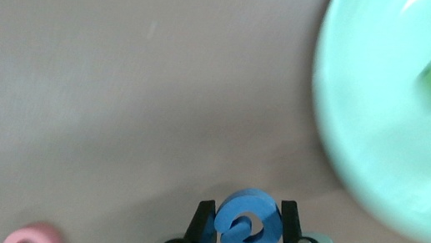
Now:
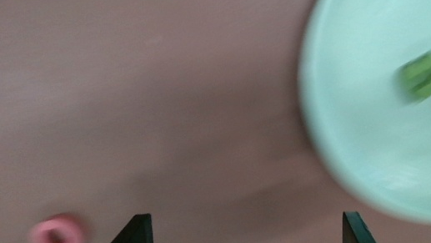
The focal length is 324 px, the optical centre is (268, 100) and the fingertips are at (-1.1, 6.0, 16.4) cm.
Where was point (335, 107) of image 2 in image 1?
[352, 114]
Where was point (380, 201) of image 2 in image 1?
[408, 222]
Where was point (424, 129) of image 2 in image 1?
out of view
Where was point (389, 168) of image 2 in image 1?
[414, 184]
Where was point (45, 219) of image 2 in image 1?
[20, 227]
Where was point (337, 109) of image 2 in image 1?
[354, 117]
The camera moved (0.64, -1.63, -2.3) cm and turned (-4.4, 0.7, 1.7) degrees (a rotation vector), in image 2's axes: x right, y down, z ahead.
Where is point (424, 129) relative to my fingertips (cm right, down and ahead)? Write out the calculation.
Match in image 1: out of view, so can't triangulate
Estimated depth ≈ 21.8 cm
Right of the camera = (x − centre x) × depth / focal length = (424 − 268) × 21.8 / 324 = 10.5 cm
Down from the camera = (y − centre y) × depth / focal length = (129 − 100) × 21.8 / 324 = 2.0 cm
Offset = (right, down, depth) − fingertips = (10.5, 2.0, 21.8) − (-1.1, 6.0, 16.4) = (11.6, -4.0, 5.4) cm
Is that point where the fingertips would close? no
